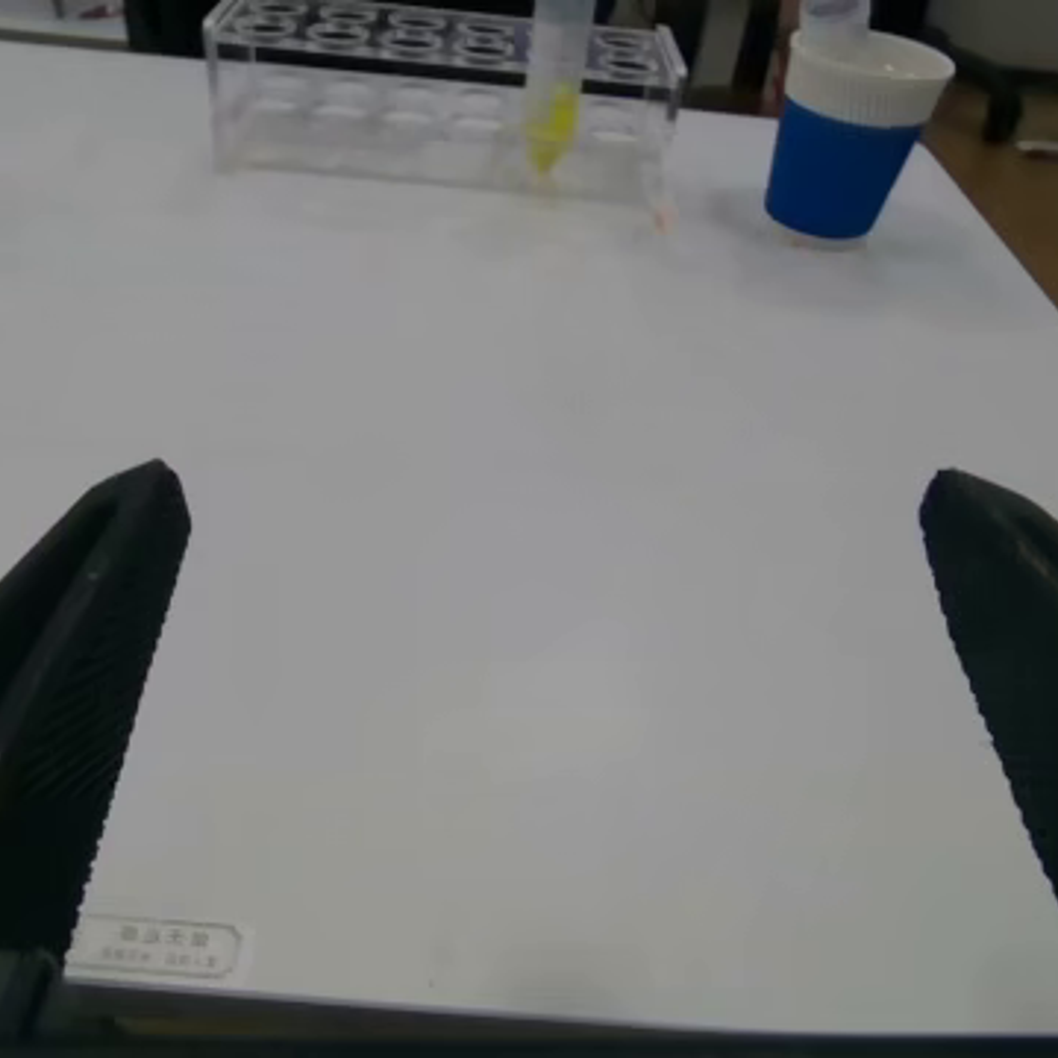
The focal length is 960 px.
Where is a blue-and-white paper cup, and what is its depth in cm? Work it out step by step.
Location: (859, 89)
Opposite edges: (781, 125), (911, 145)
Apparent size = √((911 − 781)² + (145 − 125)²) = 132 px
Actual size ≈ 6.3 cm
Depth = focal length × actual size ÷ apparent size = 960 × 6.3 ÷ 132 = 45.8 cm
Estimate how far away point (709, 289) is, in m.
0.459
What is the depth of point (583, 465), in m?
0.352
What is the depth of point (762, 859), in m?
0.241
